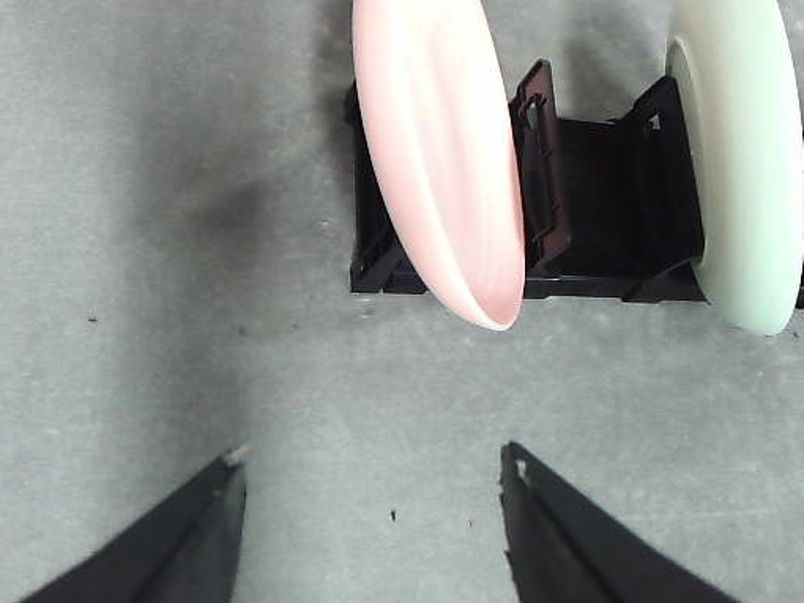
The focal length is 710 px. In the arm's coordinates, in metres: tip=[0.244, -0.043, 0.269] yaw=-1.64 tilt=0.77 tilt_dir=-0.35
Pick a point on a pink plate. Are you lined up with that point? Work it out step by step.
Pink plate: pixel (428, 66)
Spot straight below the gripper: (246, 542)
Error right in the picture ≈ 0.071 m
Error up in the picture ≈ 0.227 m
Picture right, in the arm's axes = (cos(yaw), sin(yaw)) = (cos(-1.64), sin(-1.64)) = (-0.069, -0.998)
Picture up, in the arm's axes = (-sin(yaw), cos(yaw)) = (0.998, -0.069)
Move = error right × picture right + error up × picture up = 0.071 × (-0.069, -0.998) + 0.227 × (0.998, -0.069) = (0.222, -0.087) m
Target = tip + move = (0.244, -0.043) + (0.222, -0.087) = (0.466, -0.130) m
Length of the move = √(0.222² + (-0.087)²) = 0.238 m
Lined up (within 0.02 m)? 0.238 ≥ 0.02, so no
